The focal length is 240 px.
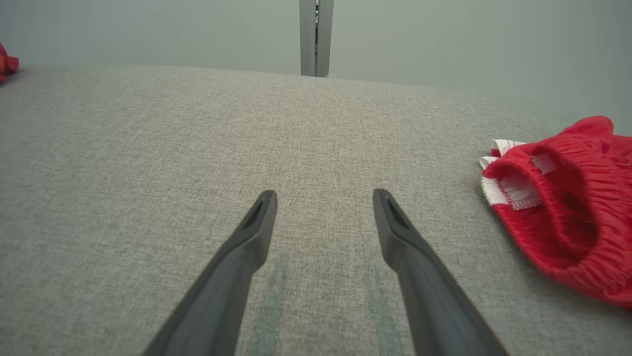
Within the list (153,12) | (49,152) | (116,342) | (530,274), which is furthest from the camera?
(153,12)

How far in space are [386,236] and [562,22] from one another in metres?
0.70

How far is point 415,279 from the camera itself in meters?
0.07

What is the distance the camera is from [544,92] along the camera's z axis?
1.890 feet

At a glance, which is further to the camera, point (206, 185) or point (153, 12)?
point (153, 12)

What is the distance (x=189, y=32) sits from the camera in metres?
0.53

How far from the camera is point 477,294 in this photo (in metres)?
0.12

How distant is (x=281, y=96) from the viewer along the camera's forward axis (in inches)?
9.70

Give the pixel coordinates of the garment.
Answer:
(5, 64)

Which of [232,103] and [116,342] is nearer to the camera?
[116,342]

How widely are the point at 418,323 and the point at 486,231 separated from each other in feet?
0.36

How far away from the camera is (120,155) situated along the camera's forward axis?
0.17 m

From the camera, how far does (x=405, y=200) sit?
15.6 centimetres

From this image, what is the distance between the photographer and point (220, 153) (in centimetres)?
17.7

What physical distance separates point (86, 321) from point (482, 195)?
0.23m

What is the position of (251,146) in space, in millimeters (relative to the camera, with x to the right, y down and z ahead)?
(-48, -23, 185)

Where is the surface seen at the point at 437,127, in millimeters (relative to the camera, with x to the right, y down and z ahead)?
(112, -45, 221)

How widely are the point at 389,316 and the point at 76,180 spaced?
0.20m
